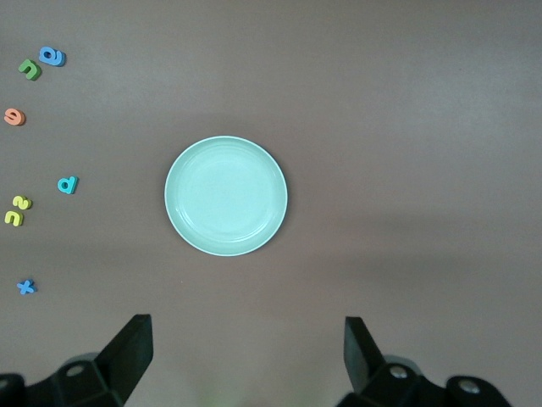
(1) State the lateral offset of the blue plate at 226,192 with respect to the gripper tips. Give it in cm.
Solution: 6.4 centimetres left.
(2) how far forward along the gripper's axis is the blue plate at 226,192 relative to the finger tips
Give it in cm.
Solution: Approximately 39.5 centimetres.
